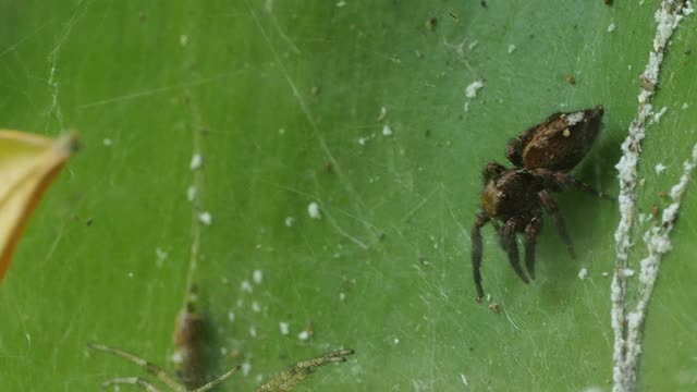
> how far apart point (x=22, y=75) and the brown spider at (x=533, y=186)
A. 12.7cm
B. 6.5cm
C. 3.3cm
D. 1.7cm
C
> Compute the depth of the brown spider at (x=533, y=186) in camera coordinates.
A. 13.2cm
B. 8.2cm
B
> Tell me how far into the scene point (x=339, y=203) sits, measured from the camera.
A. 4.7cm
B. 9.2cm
B
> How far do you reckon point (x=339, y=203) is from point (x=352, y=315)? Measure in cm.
0.6cm.
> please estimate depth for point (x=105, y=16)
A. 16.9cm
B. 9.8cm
B
